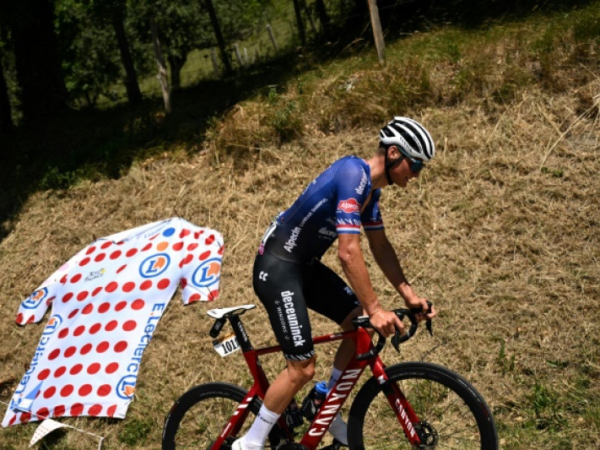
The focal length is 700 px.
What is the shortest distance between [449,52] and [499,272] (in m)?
3.96

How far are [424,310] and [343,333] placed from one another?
58 cm

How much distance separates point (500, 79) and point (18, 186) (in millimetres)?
8286

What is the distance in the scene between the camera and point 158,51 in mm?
12450

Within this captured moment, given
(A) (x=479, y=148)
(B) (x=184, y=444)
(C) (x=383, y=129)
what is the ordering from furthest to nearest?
(A) (x=479, y=148) > (B) (x=184, y=444) > (C) (x=383, y=129)

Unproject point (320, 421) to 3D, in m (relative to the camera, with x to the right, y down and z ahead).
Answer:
(0.14, 1.35, 4.81)

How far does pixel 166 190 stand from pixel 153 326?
2.73 m

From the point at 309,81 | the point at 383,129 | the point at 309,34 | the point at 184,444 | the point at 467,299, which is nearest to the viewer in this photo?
the point at 383,129

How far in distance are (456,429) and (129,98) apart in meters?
11.5

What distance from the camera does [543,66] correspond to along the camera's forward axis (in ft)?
29.4

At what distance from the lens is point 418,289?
7.66m

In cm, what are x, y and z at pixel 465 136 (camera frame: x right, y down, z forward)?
(213, -114, 893)

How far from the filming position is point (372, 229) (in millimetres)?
4780

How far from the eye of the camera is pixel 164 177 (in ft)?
35.4

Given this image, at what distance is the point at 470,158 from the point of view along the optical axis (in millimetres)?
8700

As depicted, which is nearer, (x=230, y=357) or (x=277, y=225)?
(x=277, y=225)

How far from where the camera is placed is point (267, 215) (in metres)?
9.54

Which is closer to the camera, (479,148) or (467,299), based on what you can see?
(467,299)

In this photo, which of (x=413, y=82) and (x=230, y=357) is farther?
(x=413, y=82)

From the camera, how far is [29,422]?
7949mm

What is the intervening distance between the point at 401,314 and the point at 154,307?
4.88 meters

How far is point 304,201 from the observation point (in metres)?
4.67

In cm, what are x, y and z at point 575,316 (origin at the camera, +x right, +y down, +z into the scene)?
(263, 87, 657)
